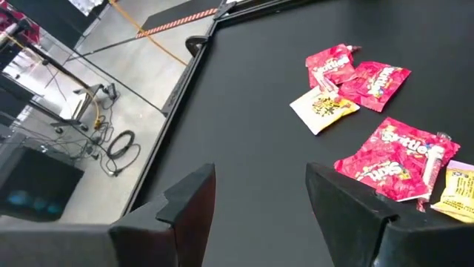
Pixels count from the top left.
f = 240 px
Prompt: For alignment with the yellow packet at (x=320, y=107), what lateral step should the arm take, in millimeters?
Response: right 116

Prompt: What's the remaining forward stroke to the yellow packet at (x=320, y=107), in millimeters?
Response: 269

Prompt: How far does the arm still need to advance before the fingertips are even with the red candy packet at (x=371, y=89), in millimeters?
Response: 257

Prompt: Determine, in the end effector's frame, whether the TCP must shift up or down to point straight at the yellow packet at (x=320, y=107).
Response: down

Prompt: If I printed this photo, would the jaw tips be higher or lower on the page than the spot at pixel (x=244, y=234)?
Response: higher

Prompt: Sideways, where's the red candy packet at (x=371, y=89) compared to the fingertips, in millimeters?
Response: right 184

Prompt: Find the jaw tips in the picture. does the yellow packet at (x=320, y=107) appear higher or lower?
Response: higher

